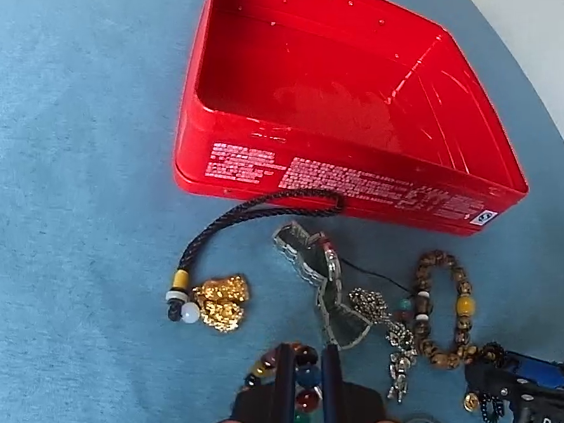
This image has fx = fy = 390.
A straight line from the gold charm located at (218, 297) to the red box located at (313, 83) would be 21.7 cm long.
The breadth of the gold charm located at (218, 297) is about 2.7 cm.
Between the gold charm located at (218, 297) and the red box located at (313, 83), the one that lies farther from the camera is the red box.
